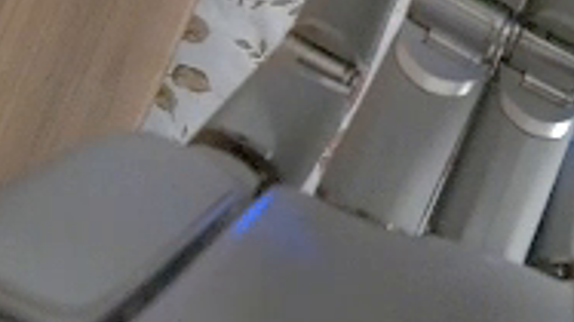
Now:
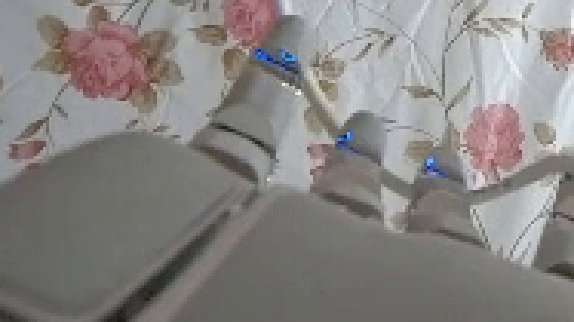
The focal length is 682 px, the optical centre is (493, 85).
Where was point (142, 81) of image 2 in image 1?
hidden
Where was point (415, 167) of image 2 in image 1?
out of view
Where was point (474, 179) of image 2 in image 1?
out of view
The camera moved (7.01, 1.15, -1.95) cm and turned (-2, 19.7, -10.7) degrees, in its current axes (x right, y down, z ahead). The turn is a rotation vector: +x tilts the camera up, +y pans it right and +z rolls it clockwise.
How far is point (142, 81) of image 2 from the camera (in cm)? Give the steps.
Same point in image 1: hidden, so can't triangulate
Estimated depth ≈ 50.5 cm
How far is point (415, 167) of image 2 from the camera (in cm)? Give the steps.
Same point in image 1: out of view, so can't triangulate
Estimated depth ≈ 59.7 cm
